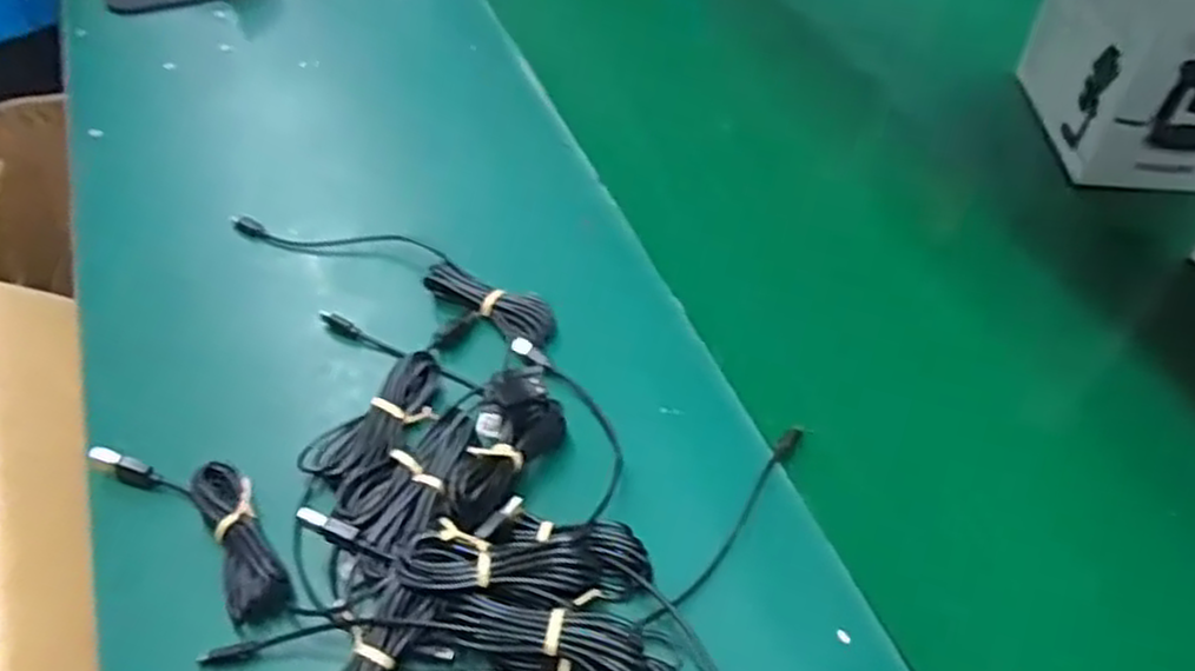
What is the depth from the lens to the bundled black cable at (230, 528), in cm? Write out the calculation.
Edges: (99, 445), (256, 625)
Actual size across the view ≈ 11.9 cm
Size in the image = sqrt((256 - 99)^2 + (625 - 445)^2) = 239 px
Focal length ≈ 880 px
Distance = focal length * actual size / size in the image = 880 * 11.9 / 239 = 43.8 cm
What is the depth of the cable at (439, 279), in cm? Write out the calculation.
Edges: (241, 216), (553, 340)
Actual size across the view ≈ 21.6 cm
Size in the image = sqrt((553 - 241)^2 + (340 - 216)^2) = 336 px
Distance = focal length * actual size / size in the image = 880 * 21.6 / 336 = 56.6 cm
